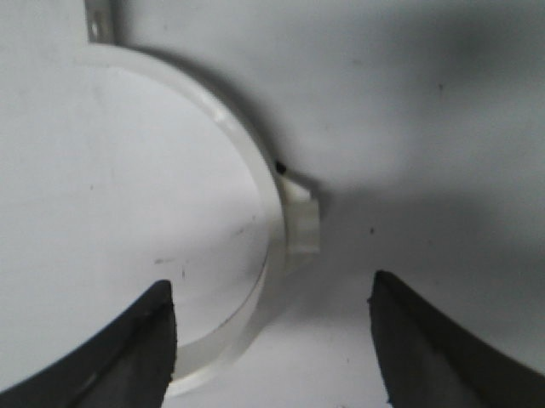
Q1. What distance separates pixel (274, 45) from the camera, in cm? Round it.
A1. 15 cm

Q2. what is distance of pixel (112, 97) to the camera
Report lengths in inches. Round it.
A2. 6 in

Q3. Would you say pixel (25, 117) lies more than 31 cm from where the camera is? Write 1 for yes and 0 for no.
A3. 0

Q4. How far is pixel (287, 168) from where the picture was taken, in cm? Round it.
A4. 16 cm

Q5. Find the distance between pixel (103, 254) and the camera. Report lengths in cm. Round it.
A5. 17 cm

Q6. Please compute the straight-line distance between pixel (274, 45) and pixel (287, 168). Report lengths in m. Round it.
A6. 0.04 m

